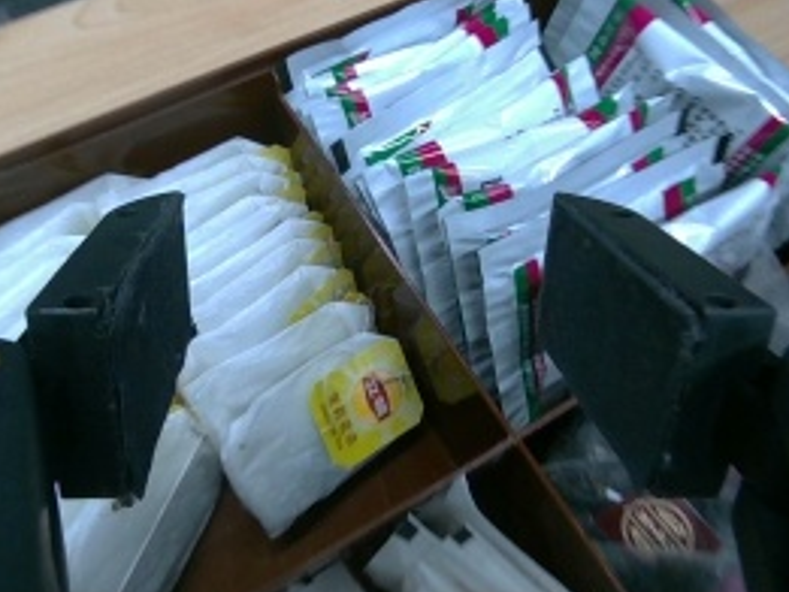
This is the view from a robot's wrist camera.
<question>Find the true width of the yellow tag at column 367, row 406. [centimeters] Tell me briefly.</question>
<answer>The width of the yellow tag at column 367, row 406 is 3.1 centimeters.</answer>
